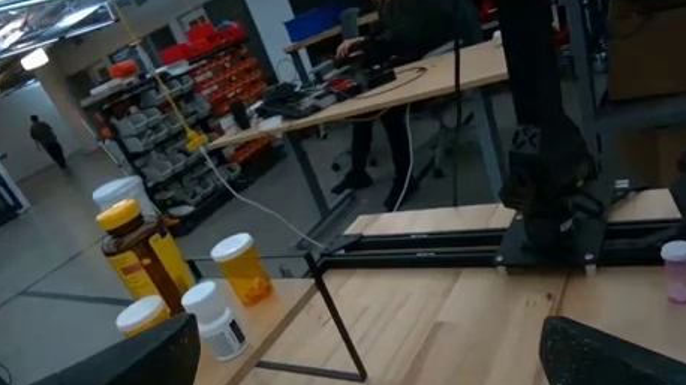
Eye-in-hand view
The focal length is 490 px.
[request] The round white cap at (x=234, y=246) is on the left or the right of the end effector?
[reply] left
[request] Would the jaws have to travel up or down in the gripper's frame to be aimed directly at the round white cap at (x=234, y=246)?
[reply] down
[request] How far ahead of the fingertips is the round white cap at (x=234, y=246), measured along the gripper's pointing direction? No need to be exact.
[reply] about 0.38 m
